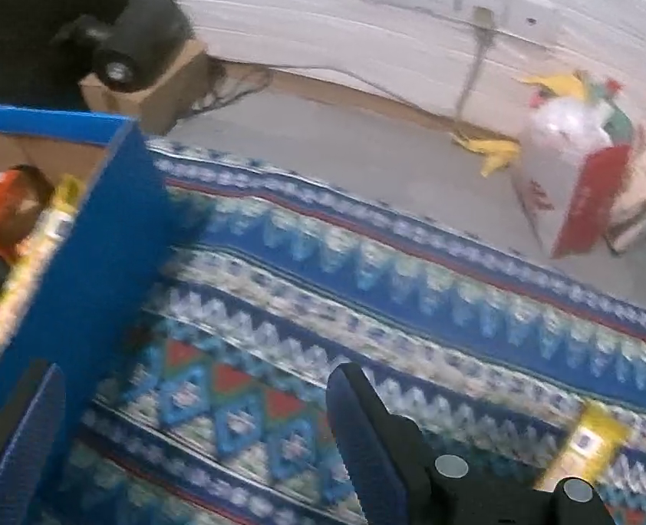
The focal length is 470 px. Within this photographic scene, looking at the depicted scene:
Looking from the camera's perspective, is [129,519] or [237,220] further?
[237,220]

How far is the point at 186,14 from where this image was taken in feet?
2.946

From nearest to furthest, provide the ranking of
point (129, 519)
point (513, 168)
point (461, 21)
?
1. point (129, 519)
2. point (461, 21)
3. point (513, 168)

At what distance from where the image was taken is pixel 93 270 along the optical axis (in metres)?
0.239

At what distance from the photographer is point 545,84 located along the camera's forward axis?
25.62 inches

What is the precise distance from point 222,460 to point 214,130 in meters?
0.779

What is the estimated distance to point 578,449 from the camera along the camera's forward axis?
252 mm

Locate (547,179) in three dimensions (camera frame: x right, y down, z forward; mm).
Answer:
(352, -120, 663)

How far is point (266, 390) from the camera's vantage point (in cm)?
28.5

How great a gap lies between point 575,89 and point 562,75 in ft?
0.113

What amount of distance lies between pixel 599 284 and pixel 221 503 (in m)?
0.777

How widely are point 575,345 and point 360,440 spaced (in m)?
0.279

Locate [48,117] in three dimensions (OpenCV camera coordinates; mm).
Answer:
(-180, -100, 269)

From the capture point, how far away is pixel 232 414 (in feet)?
0.898

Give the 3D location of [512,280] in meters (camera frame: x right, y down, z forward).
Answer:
(0.138, 0.013, 0.322)

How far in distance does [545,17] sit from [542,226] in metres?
0.343

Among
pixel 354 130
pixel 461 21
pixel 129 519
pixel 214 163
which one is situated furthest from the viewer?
pixel 354 130

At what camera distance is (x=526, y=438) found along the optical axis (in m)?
0.287

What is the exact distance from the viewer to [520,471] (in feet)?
0.913

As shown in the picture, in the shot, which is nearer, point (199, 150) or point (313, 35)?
point (199, 150)

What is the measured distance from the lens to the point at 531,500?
0.077m

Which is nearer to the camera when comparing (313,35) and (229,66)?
(313,35)
